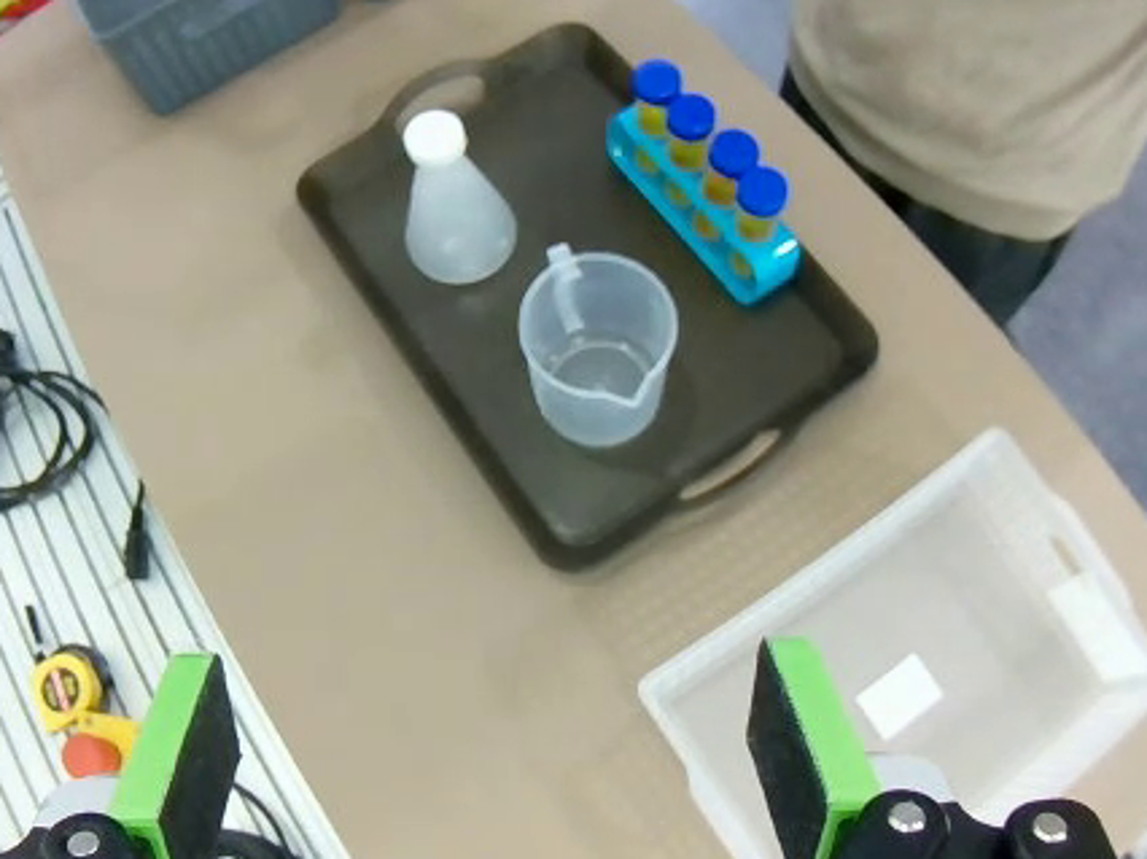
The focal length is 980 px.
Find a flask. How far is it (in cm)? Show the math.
Position in the image: (453, 200)
Edges: (409, 197), (498, 195)
Size in the image = √((498 − 409)² + (197 − 195)²) = 89 px
True size ≈ 6.2 cm
Depth = focal length × true size / size in the image = 980 × 6.2 / 89 = 68.3 cm
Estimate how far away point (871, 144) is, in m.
0.801
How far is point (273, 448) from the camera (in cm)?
70.8
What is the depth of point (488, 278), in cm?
73.4
